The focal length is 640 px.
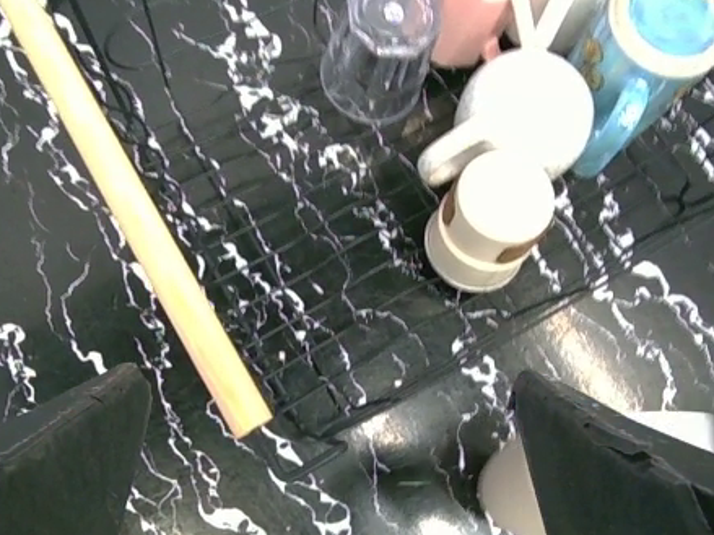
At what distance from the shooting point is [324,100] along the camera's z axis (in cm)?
54.4

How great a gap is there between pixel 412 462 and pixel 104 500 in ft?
1.227

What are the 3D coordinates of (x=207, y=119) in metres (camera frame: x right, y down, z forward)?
(-0.123, -0.121, 0.524)

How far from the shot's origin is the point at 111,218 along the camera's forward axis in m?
0.489

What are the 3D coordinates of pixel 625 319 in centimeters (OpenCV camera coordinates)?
(22.0, 4.3, 52.2)

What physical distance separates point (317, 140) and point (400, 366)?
198 mm

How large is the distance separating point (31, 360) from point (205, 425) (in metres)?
0.135

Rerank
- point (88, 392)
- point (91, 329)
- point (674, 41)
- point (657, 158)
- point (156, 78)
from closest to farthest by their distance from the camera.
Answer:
point (88, 392)
point (674, 41)
point (91, 329)
point (156, 78)
point (657, 158)

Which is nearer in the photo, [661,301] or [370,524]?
[370,524]

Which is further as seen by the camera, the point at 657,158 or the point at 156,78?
the point at 657,158

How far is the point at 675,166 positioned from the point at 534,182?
0.744 feet

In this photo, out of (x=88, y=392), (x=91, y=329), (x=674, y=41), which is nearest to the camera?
(x=88, y=392)

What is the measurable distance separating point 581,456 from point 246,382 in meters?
0.183

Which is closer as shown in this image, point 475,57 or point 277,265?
point 277,265

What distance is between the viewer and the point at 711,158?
22.81 inches

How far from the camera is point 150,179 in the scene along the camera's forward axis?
1.647ft

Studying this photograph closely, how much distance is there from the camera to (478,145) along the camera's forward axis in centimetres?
44.8

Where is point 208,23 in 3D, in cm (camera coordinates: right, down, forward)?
(-12.7, -20.9, 55.0)

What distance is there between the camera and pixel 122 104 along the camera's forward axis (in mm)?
516

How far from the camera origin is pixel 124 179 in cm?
28.9

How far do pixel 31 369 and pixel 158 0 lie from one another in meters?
0.326

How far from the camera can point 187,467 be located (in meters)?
0.443

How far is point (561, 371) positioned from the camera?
502mm
